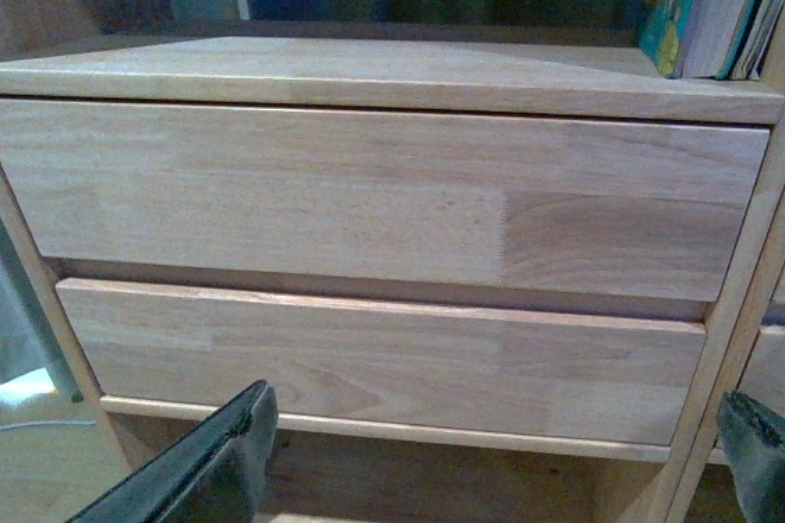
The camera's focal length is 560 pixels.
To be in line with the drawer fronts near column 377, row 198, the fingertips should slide 5.8 centimeters to the left.
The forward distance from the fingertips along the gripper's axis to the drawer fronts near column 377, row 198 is 30.4 centimeters.
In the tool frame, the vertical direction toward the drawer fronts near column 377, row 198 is down.
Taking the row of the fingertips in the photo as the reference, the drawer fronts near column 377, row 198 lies above it.
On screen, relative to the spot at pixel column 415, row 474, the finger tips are higher.
